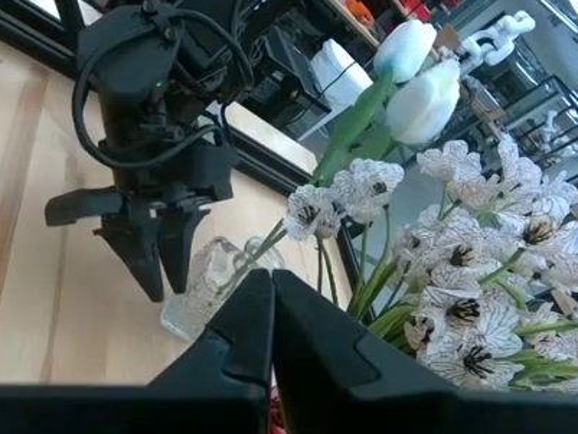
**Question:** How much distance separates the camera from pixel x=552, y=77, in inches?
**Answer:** 199.4 in

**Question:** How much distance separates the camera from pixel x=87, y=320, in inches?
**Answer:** 15.0 in

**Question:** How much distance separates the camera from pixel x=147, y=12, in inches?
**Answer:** 12.2 in

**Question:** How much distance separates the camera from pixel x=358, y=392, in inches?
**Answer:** 2.3 in

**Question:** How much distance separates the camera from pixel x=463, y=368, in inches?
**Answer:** 6.7 in

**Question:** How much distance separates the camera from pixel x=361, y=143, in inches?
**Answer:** 10.3 in

